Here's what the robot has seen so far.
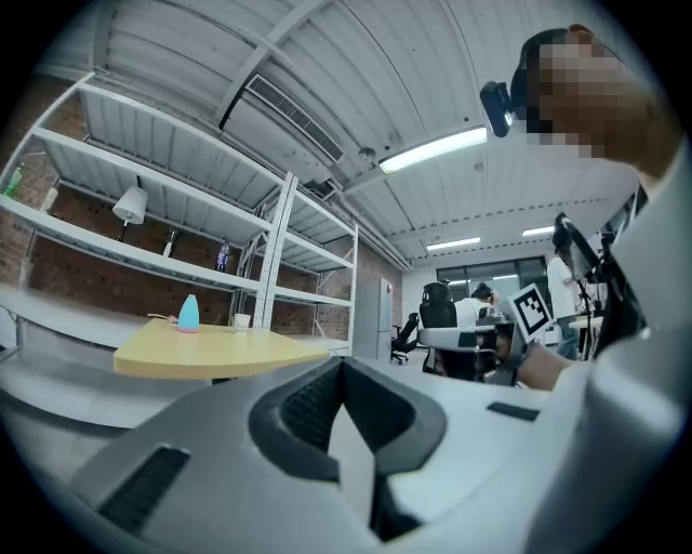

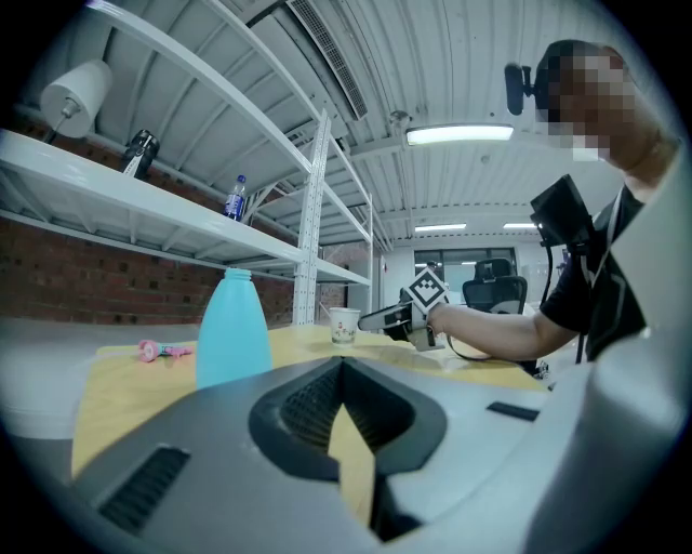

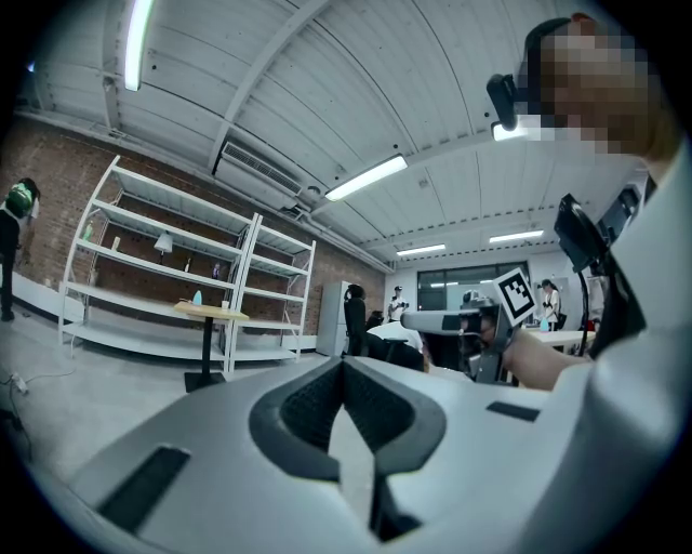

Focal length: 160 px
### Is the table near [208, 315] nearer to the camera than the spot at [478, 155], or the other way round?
the table near [208, 315]

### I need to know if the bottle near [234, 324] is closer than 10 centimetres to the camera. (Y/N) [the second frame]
N

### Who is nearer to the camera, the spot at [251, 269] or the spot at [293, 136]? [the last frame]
the spot at [293, 136]

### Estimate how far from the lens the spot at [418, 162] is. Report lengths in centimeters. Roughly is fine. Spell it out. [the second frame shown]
two hundred nine centimetres

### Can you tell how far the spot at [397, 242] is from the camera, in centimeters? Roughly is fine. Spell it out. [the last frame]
three hundred ninety-seven centimetres

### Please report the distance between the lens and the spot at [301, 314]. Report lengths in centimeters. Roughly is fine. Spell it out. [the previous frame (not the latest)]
sixty centimetres

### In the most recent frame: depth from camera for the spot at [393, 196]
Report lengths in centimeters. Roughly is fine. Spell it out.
two hundred sixty-six centimetres

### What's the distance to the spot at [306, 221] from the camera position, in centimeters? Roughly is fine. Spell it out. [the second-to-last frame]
sixty-four centimetres

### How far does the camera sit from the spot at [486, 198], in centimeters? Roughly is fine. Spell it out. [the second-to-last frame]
two hundred sixty centimetres

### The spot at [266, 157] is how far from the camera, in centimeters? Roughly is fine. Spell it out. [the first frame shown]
one hundred fifty-nine centimetres

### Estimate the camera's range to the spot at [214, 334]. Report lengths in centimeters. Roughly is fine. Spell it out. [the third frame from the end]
fifty-three centimetres

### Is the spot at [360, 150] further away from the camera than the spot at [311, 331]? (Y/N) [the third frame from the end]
N

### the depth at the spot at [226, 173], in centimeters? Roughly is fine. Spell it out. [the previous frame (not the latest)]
sixty-five centimetres

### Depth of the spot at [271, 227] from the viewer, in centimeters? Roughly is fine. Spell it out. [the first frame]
one hundred seven centimetres

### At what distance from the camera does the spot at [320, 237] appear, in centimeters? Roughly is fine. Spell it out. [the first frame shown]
two hundred twelve centimetres

